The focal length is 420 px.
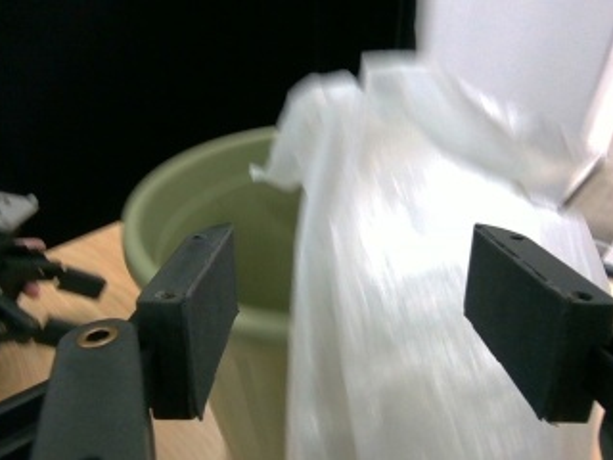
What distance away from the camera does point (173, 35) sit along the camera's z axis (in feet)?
4.031

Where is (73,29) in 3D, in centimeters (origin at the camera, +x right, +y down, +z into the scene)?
(-59.9, -51.6, 107.8)

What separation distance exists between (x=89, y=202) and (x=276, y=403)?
4.176ft

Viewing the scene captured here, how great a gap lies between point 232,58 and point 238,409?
4.425ft

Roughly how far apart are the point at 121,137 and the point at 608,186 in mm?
2103

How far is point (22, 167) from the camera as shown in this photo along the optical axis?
3.714 ft

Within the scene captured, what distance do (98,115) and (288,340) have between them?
1.248 meters

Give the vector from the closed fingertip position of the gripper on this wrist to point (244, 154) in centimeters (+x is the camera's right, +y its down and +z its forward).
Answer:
(-5.6, -6.1, 19.2)

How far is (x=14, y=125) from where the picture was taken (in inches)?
42.85

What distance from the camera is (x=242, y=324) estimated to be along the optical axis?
0.509 ft

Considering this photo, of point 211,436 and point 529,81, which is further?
point 529,81

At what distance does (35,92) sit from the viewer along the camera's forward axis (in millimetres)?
1086

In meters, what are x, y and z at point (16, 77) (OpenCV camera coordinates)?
(-0.728, -0.383, 1.052)

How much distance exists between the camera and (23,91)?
107.1 cm

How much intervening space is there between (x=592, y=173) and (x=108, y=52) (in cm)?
210.9

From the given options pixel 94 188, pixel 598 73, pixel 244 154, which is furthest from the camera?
pixel 598 73

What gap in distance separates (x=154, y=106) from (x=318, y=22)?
2.175 feet

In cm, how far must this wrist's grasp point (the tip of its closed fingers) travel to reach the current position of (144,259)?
10.8

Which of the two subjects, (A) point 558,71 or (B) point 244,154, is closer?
(B) point 244,154

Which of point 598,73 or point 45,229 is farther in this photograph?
point 598,73

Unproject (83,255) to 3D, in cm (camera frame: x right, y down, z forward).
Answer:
(-28.3, 3.3, 53.3)

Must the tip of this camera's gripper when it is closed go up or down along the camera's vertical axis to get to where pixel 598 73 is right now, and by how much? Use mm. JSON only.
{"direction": "up", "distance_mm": 550}

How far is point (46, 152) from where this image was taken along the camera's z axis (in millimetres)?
1151

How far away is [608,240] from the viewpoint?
1.575 meters

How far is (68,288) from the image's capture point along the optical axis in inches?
15.70

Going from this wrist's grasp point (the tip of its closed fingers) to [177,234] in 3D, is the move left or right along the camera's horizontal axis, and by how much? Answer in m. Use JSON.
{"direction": "left", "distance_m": 0.093}

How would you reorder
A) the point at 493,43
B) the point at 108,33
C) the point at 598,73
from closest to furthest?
1. the point at 108,33
2. the point at 598,73
3. the point at 493,43
